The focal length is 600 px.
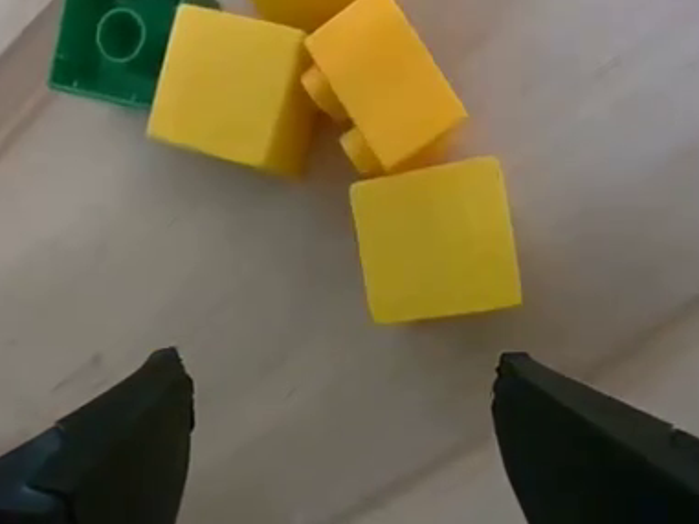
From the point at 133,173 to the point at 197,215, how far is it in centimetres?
2.3

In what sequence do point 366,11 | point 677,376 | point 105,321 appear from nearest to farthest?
point 366,11
point 677,376
point 105,321

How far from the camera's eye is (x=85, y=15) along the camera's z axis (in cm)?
13.8

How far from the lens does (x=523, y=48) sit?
0.144 m

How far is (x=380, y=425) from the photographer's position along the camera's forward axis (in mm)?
155

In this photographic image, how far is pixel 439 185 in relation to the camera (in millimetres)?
119

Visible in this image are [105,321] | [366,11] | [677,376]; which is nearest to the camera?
[366,11]

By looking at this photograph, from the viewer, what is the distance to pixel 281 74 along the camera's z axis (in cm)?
12.2

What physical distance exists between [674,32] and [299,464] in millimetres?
137

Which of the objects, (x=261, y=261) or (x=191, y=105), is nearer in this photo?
(x=191, y=105)

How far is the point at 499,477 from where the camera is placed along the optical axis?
0.151m

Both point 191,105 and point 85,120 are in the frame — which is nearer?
point 191,105

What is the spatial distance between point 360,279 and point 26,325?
0.336 ft

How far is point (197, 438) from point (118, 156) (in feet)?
0.271

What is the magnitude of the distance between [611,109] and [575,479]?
9.2 centimetres

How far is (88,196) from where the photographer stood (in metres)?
0.164

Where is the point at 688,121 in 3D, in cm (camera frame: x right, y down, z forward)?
(7.5, -3.1, 13.9)

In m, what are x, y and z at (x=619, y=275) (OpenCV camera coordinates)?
(0.062, 0.003, 0.144)

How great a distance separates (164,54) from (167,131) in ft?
0.081

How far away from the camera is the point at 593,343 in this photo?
145 millimetres

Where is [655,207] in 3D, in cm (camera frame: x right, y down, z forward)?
(6.9, -1.2, 14.2)

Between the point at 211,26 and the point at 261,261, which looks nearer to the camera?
the point at 211,26

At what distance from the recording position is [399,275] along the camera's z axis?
12.1 cm
